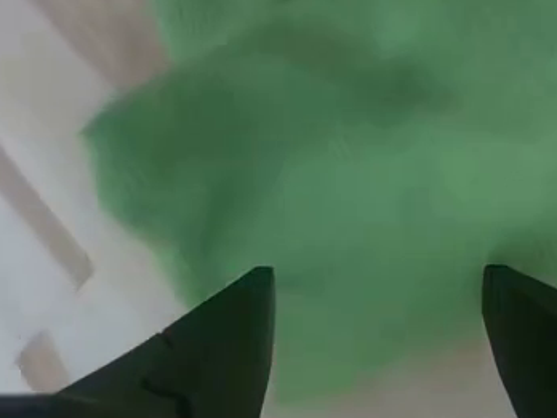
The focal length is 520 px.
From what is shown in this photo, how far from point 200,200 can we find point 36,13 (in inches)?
4.18

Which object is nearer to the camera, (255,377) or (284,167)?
(255,377)

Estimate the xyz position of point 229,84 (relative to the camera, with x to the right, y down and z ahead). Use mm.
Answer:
(-12, -32, 135)

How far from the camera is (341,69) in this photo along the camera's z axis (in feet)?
0.408

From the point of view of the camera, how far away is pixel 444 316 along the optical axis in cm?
11.8

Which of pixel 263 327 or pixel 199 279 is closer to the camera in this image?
pixel 263 327

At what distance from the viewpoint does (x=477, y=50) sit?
0.366 feet

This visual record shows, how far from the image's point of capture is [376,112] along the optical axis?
12.1 centimetres

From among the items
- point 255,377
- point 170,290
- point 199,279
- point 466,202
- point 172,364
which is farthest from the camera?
point 170,290

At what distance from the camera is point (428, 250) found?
11.5 centimetres

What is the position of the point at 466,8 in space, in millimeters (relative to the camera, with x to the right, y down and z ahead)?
(43, -46, 113)

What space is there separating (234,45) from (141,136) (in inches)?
1.38

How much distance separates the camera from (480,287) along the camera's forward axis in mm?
113

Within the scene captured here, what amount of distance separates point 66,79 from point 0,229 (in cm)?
5.6

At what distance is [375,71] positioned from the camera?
121 mm

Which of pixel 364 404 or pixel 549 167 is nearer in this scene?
pixel 549 167

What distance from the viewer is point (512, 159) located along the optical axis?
0.108m

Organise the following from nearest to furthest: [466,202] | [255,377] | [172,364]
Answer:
[172,364] < [255,377] < [466,202]

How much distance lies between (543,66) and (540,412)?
70mm

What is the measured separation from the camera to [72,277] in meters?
0.175

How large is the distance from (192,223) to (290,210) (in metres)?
0.027

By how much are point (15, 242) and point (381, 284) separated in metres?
0.130

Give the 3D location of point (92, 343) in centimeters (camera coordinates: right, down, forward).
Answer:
(-5.8, 4.2, 17.1)
